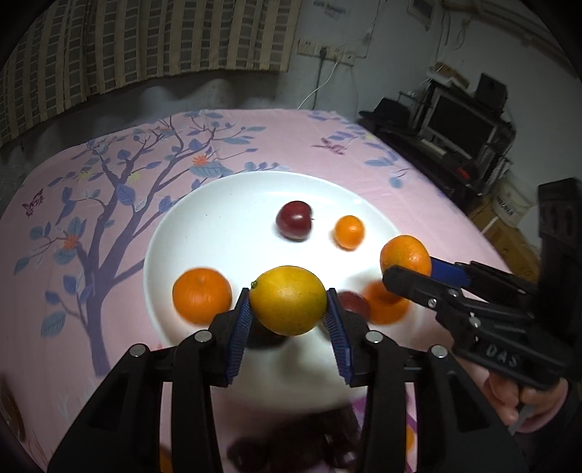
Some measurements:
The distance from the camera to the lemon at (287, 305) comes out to 0.099 m.
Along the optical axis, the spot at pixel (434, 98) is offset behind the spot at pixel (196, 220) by 0.772 m.
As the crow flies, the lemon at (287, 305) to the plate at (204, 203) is 0.175 m.
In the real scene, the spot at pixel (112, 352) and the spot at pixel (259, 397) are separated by 0.129 m, point to point.
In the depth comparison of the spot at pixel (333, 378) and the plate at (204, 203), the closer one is the spot at pixel (333, 378).
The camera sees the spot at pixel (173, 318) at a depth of 0.144 m.
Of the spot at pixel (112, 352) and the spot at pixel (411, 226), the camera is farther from the spot at pixel (411, 226).
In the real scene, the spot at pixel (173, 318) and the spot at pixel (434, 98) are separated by 1.648 m, point to point.
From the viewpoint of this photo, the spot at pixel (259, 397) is 0.113 m away.
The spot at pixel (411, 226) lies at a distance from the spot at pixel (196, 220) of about 0.282 m.
